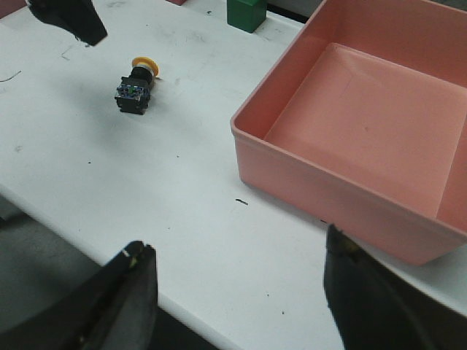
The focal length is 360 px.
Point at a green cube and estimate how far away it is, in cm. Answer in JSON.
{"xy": [245, 14], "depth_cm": 56.5}
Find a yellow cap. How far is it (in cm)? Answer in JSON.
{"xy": [144, 61], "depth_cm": 50.1}
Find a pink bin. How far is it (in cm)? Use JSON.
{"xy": [351, 131], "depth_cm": 47.0}
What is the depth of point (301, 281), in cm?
36.5
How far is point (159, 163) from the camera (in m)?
0.444
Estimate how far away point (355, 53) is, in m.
0.556
